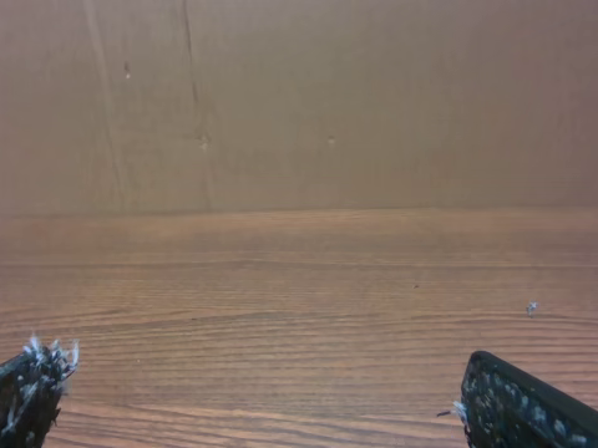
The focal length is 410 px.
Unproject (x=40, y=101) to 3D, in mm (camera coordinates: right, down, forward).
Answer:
(-400, -190, 590)

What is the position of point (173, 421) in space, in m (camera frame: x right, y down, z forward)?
(-0.094, 0.148, 0.296)

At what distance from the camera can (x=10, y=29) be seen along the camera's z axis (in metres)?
0.546

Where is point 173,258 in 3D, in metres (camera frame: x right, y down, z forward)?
(-0.164, 0.045, 0.516)

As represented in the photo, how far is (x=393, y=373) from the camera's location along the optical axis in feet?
1.095

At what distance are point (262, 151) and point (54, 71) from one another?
1.089 feet

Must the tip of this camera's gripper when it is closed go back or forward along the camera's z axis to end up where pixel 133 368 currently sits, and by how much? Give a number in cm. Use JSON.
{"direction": "forward", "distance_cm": 24.8}

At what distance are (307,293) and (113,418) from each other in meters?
0.218

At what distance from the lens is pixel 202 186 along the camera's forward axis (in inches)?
25.07

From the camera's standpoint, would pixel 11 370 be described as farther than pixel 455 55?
No

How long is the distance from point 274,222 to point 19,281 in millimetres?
346

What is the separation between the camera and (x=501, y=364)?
0.087 metres

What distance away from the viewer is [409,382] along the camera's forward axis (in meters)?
0.326

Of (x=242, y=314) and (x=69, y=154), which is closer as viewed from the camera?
(x=242, y=314)

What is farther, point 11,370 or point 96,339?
point 96,339

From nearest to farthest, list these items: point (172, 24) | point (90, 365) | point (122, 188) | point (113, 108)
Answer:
point (90, 365) → point (172, 24) → point (113, 108) → point (122, 188)

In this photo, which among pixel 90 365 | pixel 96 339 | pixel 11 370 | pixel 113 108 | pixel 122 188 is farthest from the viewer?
pixel 122 188

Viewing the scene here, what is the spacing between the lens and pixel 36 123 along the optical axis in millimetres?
605

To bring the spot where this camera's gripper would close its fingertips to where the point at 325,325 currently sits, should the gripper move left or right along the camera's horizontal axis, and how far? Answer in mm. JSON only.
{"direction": "right", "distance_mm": 32}

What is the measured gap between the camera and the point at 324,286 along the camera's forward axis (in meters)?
0.449

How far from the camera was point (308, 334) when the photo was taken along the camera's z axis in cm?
38.0

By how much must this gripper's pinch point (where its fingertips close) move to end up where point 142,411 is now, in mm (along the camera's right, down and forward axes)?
(-113, 111, 208)

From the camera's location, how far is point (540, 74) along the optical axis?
1.789 feet

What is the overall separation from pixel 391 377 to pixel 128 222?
472 mm

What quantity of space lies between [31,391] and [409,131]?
22.65 inches

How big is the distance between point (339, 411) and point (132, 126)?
0.504 metres

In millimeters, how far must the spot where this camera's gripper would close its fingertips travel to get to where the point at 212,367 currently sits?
272
